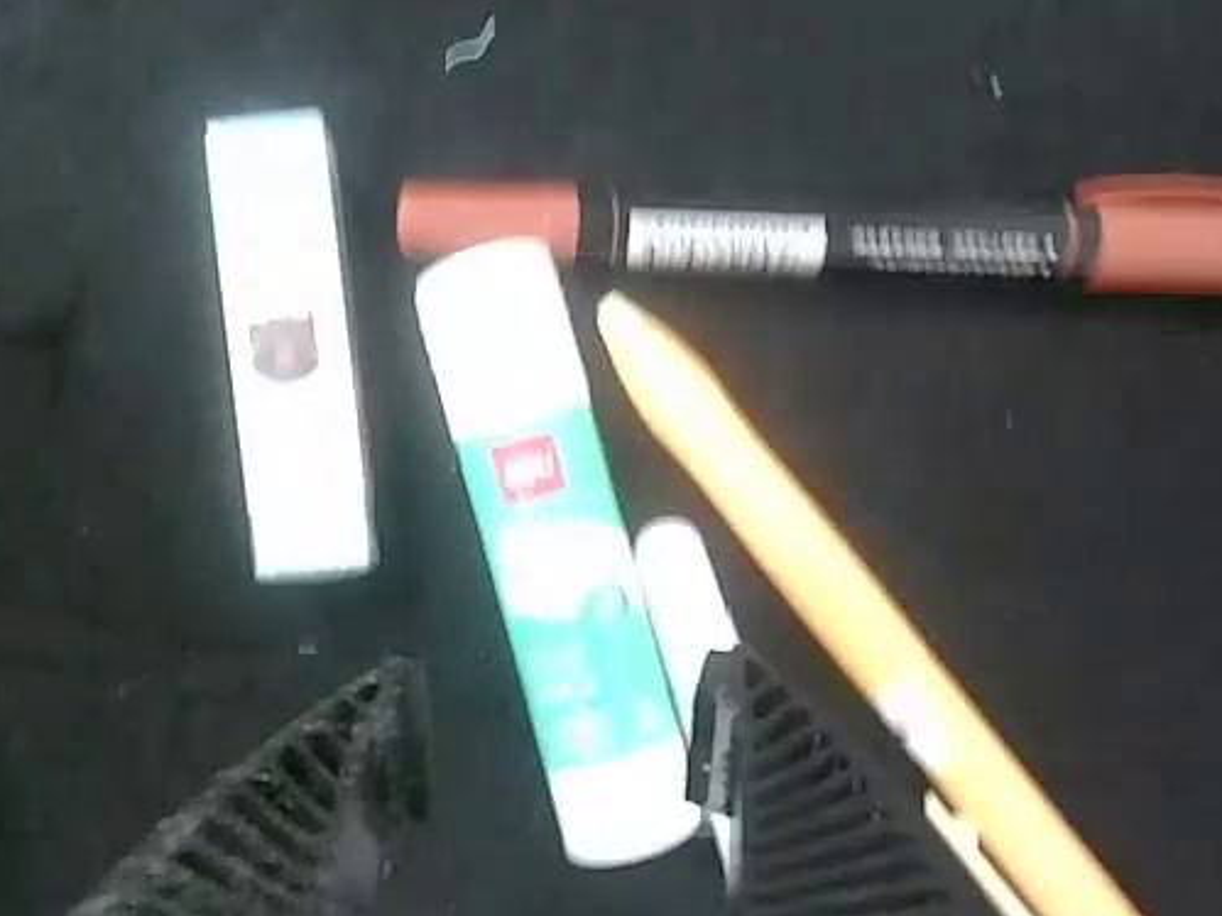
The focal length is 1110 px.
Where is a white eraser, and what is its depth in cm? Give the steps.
Pixel: (290, 346)
Opposite edges: (263, 113), (316, 577)
Apparent size = √((316 - 263)² + (577 - 113)²) = 467 px
Actual size ≈ 6.3 cm
Depth = focal length × actual size / apparent size = 1110 × 6.3 / 467 = 15.0 cm
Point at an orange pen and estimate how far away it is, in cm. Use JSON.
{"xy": [853, 638], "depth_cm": 15.9}
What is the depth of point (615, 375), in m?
0.166
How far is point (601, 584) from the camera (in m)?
0.151
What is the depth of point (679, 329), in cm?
16.5
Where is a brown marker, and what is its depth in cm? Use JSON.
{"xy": [853, 231], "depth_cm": 16.6}
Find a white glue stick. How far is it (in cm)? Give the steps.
Pixel: (547, 613)
Opposite edges: (475, 249), (641, 859)
Apparent size = √((641 - 475)² + (859 - 249)²) = 632 px
Actual size ≈ 8.7 cm
Depth = focal length × actual size / apparent size = 1110 × 8.7 / 632 = 15.3 cm
